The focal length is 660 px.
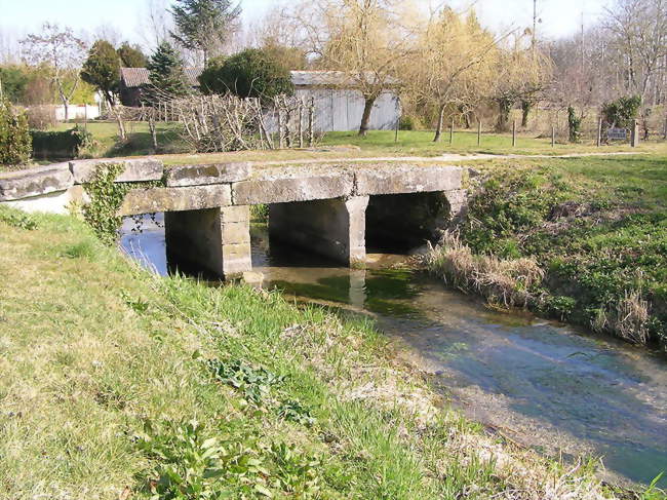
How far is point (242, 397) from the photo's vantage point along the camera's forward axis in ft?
16.5

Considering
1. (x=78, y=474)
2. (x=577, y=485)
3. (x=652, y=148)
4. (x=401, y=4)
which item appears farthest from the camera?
(x=401, y=4)

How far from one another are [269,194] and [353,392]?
6.91 m

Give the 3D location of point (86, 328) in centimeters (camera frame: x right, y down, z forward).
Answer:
(-201, 64, 535)

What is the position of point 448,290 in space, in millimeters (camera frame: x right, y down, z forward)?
(2110, 732, 11977)

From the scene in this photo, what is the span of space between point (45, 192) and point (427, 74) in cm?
1656

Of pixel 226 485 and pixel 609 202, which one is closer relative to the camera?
pixel 226 485

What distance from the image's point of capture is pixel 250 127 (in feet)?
73.6

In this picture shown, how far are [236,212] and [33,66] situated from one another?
149 ft

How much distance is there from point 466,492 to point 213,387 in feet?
6.54

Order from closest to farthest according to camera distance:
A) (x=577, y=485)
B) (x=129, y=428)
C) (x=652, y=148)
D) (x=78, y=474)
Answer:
(x=78, y=474), (x=129, y=428), (x=577, y=485), (x=652, y=148)

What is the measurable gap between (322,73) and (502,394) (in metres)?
22.1

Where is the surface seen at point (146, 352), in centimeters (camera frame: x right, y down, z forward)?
(-146, 80, 511)

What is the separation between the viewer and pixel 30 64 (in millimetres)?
50406

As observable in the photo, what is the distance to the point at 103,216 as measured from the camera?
11148 millimetres

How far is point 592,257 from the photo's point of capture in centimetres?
1100

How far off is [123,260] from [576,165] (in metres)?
10.8

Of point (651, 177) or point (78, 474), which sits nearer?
point (78, 474)

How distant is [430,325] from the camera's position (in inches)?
393

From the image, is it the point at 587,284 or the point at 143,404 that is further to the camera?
the point at 587,284

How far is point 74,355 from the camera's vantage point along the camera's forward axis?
468cm

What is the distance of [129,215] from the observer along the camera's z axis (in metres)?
11.8

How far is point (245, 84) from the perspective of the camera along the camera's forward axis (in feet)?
88.6
